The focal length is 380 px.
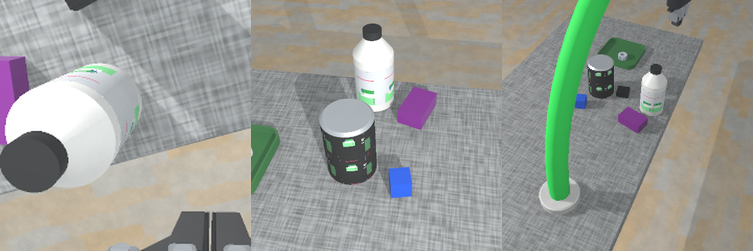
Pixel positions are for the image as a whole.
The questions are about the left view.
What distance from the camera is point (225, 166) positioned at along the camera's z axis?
3.269 ft

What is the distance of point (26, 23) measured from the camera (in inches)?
13.30

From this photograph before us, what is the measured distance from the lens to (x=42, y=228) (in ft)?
3.810

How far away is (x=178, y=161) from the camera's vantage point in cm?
102.0

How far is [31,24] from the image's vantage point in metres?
0.337

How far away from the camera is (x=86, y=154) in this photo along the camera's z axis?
23.0 cm

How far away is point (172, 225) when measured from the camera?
1.079m

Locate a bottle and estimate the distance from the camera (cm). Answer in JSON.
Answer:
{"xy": [70, 128], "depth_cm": 22.4}
